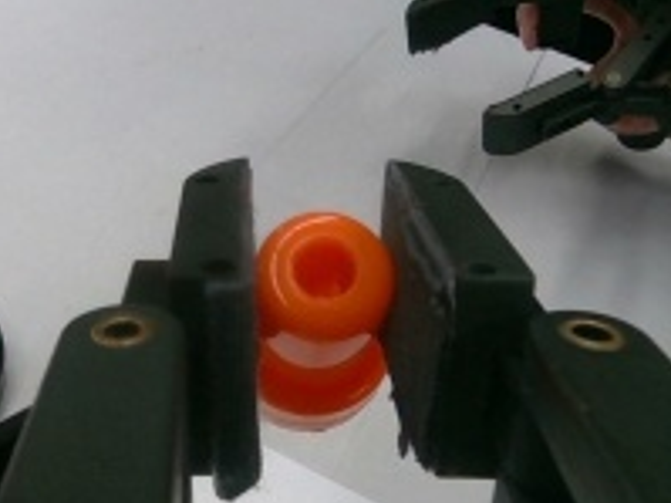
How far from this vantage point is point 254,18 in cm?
42.9

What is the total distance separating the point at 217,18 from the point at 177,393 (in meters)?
0.385

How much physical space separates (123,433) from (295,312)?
0.043m

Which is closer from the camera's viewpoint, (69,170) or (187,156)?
(69,170)

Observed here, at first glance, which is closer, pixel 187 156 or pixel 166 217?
pixel 166 217

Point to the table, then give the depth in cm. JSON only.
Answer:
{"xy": [65, 113], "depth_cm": 32.3}

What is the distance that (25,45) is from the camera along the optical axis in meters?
0.353

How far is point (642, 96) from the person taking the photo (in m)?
0.282

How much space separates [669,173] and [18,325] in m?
0.350

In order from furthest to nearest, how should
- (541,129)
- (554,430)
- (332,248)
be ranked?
(541,129) > (332,248) > (554,430)

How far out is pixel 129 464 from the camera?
0.057 m

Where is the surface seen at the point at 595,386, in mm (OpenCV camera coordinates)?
(24, 13, 71)

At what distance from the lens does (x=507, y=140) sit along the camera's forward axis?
11.11 inches

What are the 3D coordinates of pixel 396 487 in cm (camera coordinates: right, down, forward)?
(1.9, 7.5, 23.2)

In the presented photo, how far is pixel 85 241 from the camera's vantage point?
270 mm

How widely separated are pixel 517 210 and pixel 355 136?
0.086 m

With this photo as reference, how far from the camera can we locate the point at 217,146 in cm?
33.4

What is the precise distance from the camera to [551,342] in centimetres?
7.8
